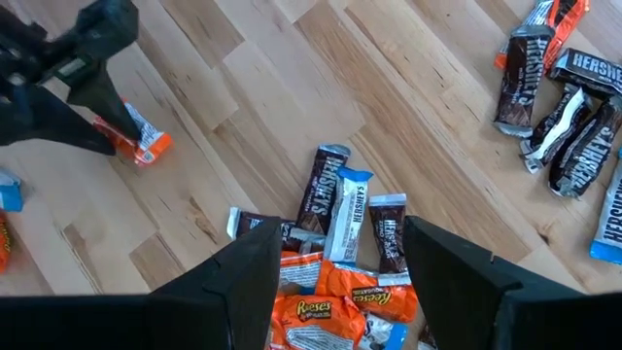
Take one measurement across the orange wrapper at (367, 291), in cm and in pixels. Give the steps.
Actual size ≈ 3.0 cm
Opposite edges: (362, 309), (374, 273)
Size in the image = √((374 − 362)² + (309 − 273)²) = 38 px
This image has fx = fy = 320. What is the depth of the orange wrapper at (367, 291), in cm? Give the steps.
Depth = focal length × actual size / size in the image = 320 × 3.0 / 38 = 25.3 cm
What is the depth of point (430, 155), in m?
0.275
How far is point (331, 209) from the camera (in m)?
0.271
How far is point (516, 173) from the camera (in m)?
0.264
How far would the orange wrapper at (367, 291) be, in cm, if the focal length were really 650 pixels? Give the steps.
Depth = focal length × actual size / size in the image = 650 × 3.0 / 38 = 51.3 cm
